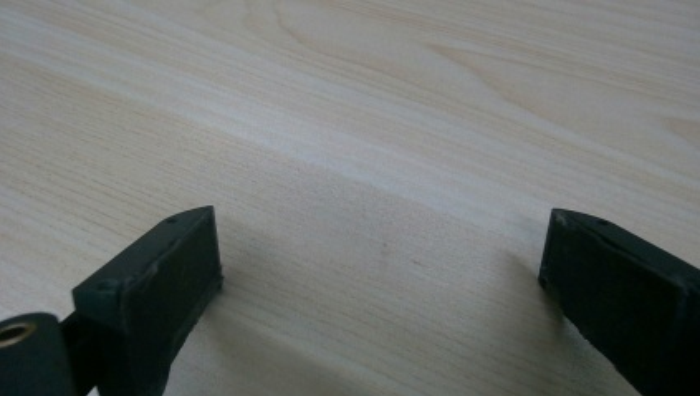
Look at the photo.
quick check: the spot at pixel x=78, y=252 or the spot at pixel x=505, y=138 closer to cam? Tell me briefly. The spot at pixel x=78, y=252 is closest.
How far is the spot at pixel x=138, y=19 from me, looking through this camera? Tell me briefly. 152 millimetres, roughly.
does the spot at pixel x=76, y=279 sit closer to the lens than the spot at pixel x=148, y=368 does No.
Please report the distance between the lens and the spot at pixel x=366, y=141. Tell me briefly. Roughly 122 millimetres.
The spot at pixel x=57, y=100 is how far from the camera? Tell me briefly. About 130 millimetres from the camera.
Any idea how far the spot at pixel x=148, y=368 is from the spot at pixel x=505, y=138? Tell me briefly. Best guess: 119 millimetres.
